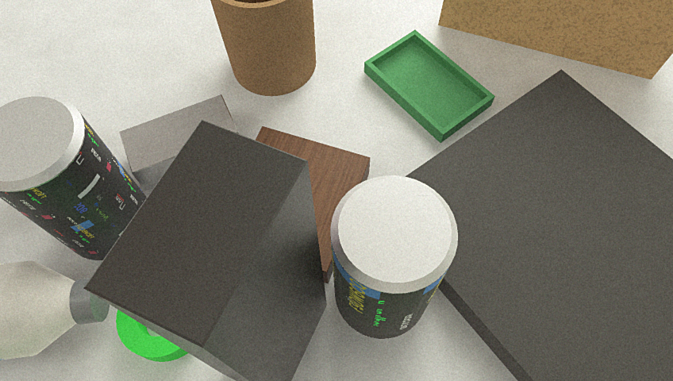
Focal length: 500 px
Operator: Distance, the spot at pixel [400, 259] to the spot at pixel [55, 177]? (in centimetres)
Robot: ~19.6 cm
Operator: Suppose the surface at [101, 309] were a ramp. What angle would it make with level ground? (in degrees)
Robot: ~90 deg
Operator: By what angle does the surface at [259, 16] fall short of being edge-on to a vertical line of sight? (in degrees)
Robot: ~0 deg
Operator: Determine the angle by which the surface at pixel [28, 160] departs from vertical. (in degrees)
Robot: ~90 deg
